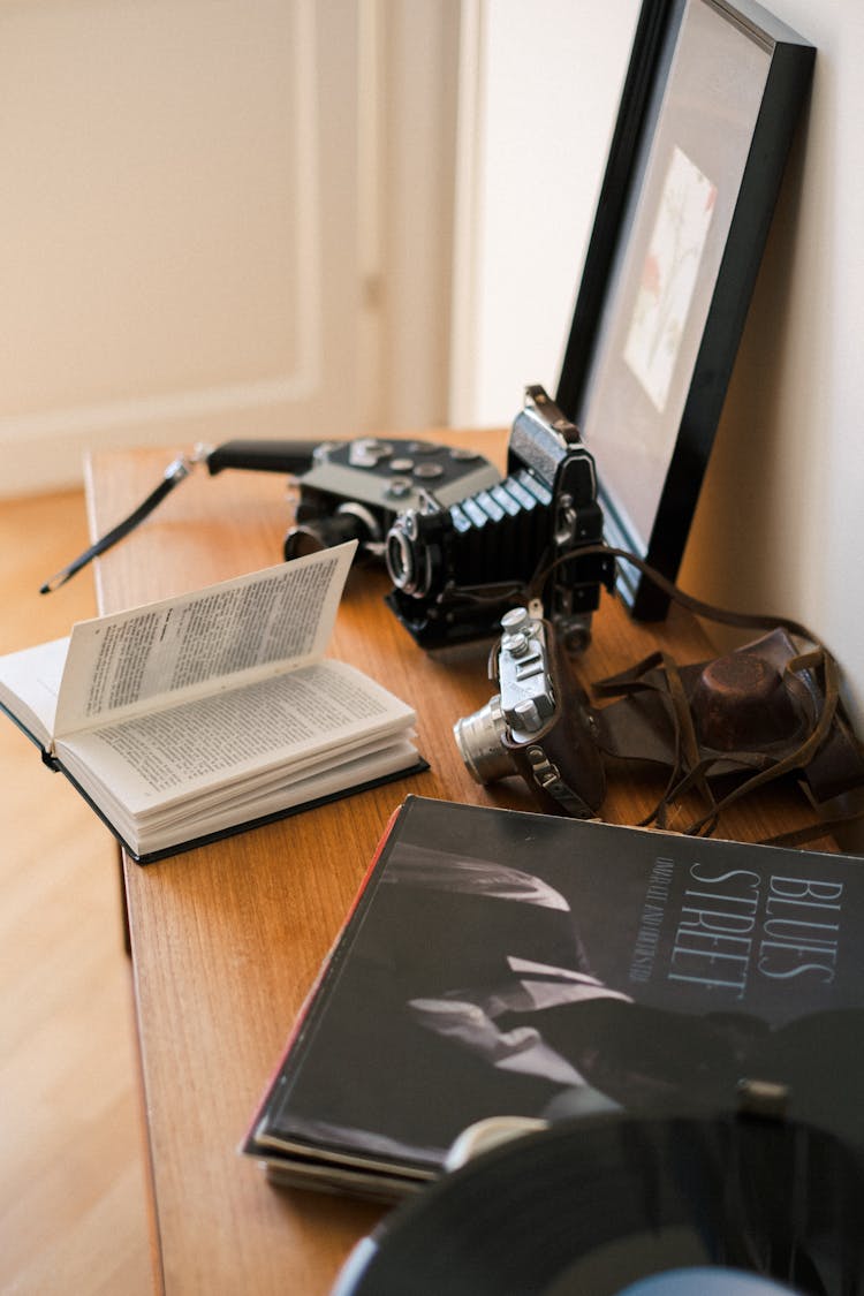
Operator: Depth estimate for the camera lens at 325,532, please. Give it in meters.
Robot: 1.129 metres.
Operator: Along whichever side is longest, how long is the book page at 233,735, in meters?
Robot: My estimate is 0.157 metres.
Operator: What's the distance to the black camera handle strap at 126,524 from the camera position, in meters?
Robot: It's about 1.174 metres away.
